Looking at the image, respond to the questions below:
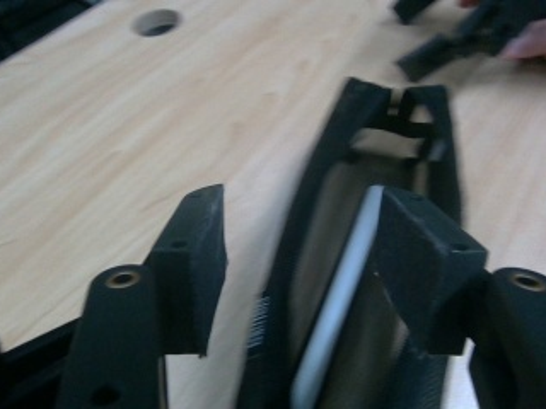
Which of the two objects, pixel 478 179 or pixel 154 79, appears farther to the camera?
pixel 154 79

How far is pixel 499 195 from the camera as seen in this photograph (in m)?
0.237

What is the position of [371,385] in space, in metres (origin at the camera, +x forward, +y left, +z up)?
(0.180, -0.048, -0.088)

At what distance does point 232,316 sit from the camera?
0.206m

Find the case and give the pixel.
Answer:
[350,247]

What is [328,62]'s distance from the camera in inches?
12.64

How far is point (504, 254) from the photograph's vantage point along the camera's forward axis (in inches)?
8.46

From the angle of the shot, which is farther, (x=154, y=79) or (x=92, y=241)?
(x=154, y=79)

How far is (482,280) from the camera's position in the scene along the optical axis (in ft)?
0.245

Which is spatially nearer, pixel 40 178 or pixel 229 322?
pixel 229 322

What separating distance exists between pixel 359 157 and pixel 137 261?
163 millimetres

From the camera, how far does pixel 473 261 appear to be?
0.074 m

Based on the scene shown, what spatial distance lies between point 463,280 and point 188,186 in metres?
0.209

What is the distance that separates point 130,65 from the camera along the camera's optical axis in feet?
1.108

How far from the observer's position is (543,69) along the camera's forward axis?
296 mm

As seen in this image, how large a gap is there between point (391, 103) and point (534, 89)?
0.145 m

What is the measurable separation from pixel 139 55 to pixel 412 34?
25.2 cm

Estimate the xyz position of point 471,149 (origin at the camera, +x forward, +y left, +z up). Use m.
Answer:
(0.259, -0.138, 0.039)
